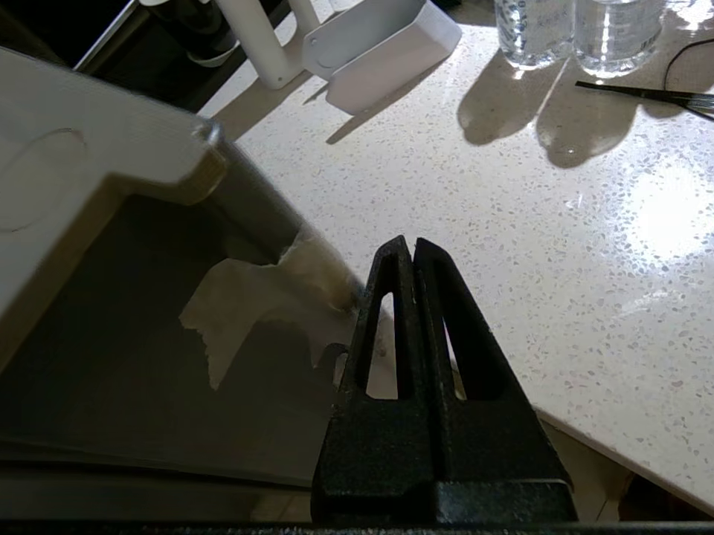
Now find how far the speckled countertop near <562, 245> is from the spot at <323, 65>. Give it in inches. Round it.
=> Around 13 inches.
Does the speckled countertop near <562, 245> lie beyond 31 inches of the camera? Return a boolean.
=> False
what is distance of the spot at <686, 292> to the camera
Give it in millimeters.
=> Around 327 millimeters.
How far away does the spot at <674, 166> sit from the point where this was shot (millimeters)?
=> Around 371 millimeters.
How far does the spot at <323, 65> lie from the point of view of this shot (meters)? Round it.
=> Around 0.54 meters.
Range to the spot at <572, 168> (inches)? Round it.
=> Around 16 inches.
